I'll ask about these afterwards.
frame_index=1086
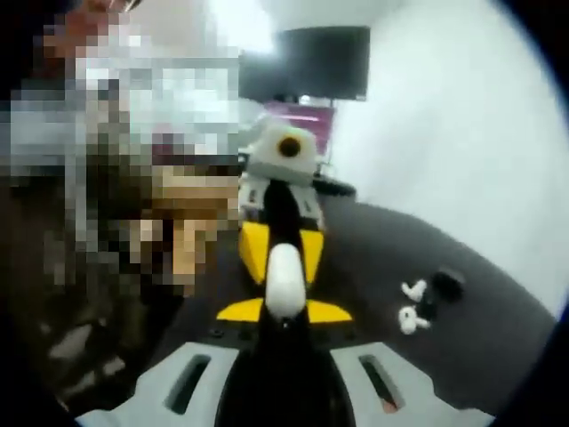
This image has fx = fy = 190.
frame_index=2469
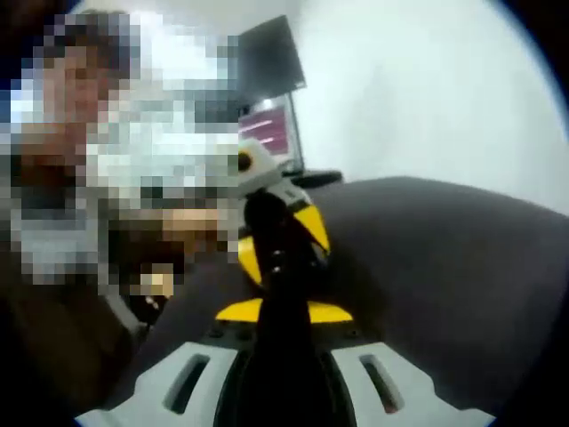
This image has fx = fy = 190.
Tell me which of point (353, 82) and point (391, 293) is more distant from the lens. Probably point (353, 82).
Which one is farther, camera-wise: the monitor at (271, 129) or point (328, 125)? Point (328, 125), I'd say.
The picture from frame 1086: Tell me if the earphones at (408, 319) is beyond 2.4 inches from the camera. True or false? True.
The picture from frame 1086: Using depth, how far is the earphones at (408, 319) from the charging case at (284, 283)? approx 4.1 inches
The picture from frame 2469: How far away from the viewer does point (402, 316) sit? 3.6 inches.
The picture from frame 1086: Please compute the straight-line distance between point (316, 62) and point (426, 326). It's about 32.3 inches.
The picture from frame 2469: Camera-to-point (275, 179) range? 9.0 inches from the camera.
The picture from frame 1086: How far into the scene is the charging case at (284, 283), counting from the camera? It's about 4.1 inches away.
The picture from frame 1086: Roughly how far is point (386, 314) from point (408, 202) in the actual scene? I get 31.0 inches.
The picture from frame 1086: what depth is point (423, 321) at Its depth is about 4.2 inches.
